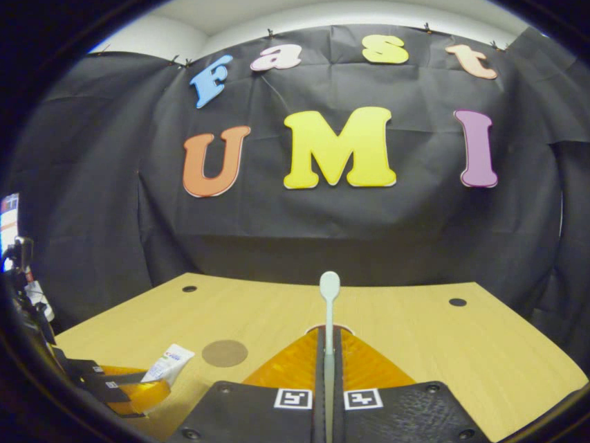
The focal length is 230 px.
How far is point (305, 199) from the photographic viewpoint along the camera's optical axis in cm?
70.3

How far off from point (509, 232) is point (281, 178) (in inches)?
32.21

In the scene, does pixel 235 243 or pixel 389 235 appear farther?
pixel 235 243

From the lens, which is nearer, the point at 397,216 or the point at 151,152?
the point at 397,216

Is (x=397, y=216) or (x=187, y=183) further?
(x=187, y=183)

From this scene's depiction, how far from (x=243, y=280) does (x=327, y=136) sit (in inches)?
25.20

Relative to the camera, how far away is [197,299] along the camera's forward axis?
1.951ft

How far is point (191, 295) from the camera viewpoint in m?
0.622

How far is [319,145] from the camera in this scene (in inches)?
27.40

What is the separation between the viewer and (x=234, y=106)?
78.5cm

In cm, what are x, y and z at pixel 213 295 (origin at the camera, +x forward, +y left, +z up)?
(63.1, 26.6, -25.5)

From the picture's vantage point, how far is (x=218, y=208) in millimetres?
779

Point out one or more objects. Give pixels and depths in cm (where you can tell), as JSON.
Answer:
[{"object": "coaster", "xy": [224, 353], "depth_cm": 35.1}, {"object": "toothpaste tube", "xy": [169, 363]}]

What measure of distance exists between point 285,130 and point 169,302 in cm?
74.7

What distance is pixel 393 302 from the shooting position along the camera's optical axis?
0.520 metres

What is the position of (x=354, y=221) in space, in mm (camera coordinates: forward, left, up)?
(653, -179, 2)

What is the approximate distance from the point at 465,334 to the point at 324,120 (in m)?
0.825

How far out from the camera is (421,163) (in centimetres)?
58.6
